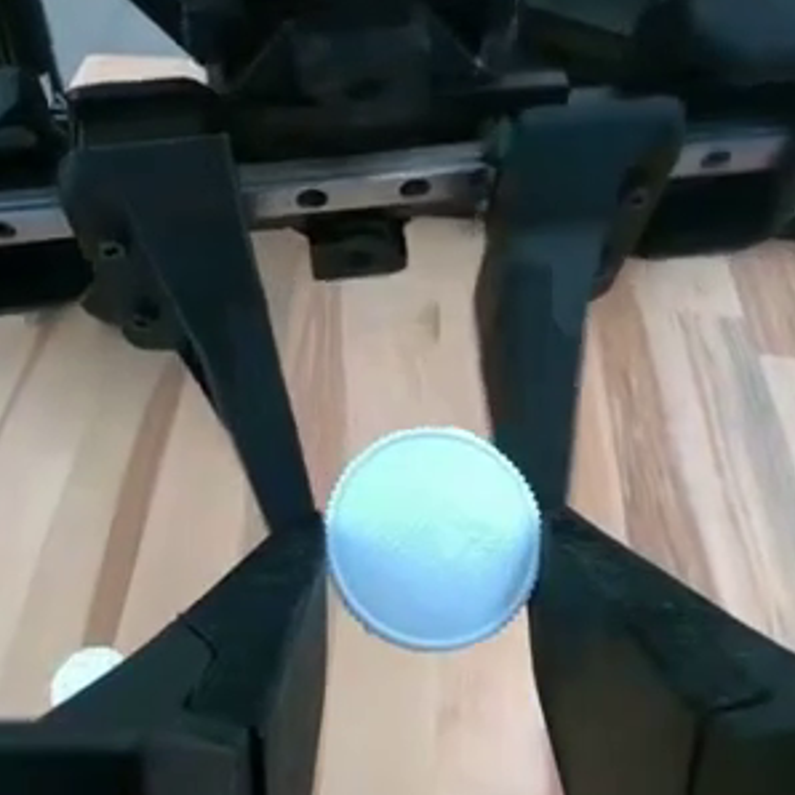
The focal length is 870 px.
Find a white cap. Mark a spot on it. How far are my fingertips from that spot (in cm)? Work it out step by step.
Where the fingertips would meet: at (420, 551), depth ≈ 10.9 cm
White cap: at (436, 508), depth ≈ 10.0 cm
Forward = object depth - fingertip depth = 10.0 - 10.9 = -0.9 cm
Right of the fingertips ≈ 0.1 cm
Down from the fingertips ≈ -0.6 cm
Distance = √(forward² + right² + down²) = √((-0.9)² + 0.1² + (-0.6)²) = 1.1 cm
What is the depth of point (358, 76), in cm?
15.4
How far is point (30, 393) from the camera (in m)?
0.45
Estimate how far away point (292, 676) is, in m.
0.07
